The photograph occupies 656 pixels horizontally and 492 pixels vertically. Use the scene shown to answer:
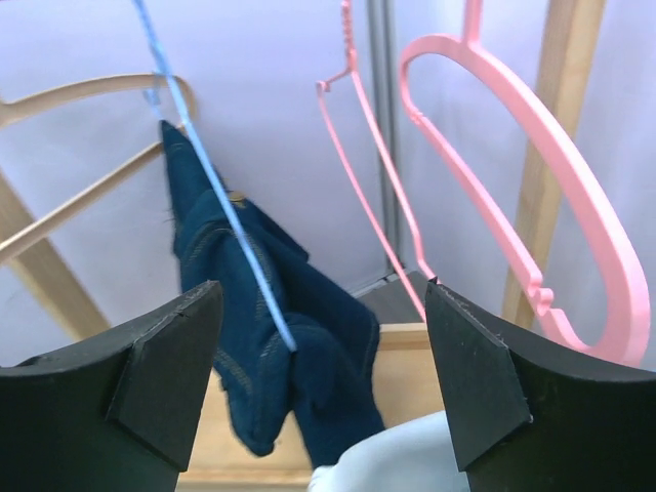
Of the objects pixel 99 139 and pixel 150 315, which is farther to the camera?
pixel 99 139

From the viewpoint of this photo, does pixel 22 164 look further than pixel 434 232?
No

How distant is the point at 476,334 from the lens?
0.099 meters

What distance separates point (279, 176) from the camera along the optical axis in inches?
25.39

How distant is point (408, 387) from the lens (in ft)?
1.935

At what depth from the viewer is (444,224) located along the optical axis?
25.75 inches

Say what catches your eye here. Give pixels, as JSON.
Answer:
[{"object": "pink hanger", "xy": [610, 322]}]

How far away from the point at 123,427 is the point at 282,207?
60.9cm

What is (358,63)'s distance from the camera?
0.598 m

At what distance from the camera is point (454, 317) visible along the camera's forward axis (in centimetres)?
11.6

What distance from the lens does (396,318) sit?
0.700 meters

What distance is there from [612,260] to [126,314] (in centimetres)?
66.8

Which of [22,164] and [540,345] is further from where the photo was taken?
[22,164]

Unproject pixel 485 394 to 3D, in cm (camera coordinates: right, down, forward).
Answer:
(3.7, 3.5, 9.4)

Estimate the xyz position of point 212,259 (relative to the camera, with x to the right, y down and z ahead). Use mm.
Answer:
(-100, 12, 343)

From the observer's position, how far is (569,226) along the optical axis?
37.1cm

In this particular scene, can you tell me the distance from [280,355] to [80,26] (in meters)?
0.440

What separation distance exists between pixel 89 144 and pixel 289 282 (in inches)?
13.26
